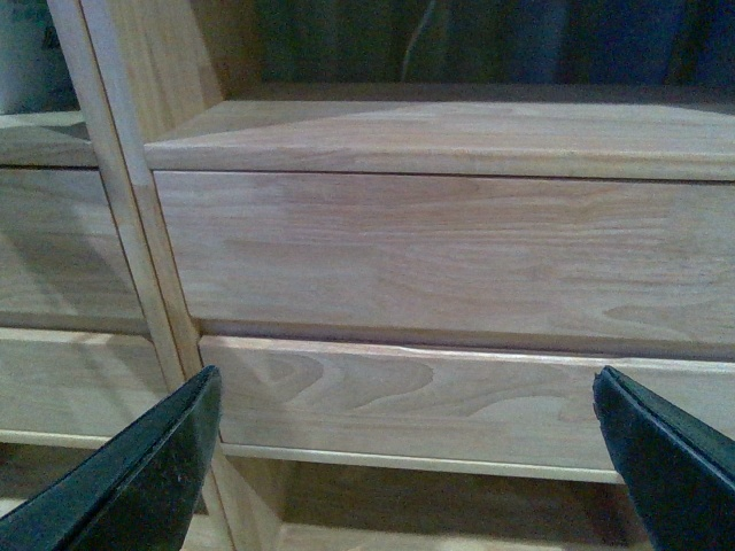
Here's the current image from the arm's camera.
the camera and pixel (504, 207) more than 20 inches apart? Answer: No.
Tell me how far into the scene pixel (682, 129) sits, measured from the camera. (Unit: inches) Reply in plain English. Answer: Somewhere near 14.0 inches.
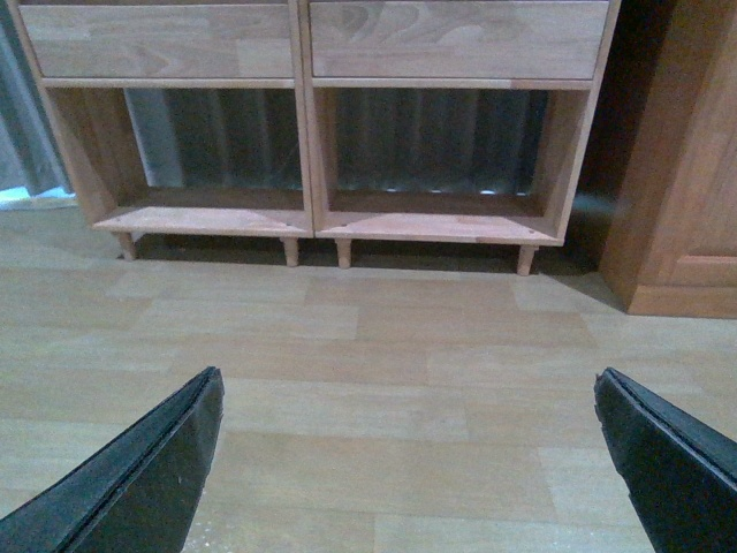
the camera and pixel (370, 517) more than 40 inches apart? Answer: No.
Tell me how far into the scene pixel (595, 349) sits, measured from the camera. (Unit: inches) Reply in plain English. Answer: Somewhere near 35.8 inches.
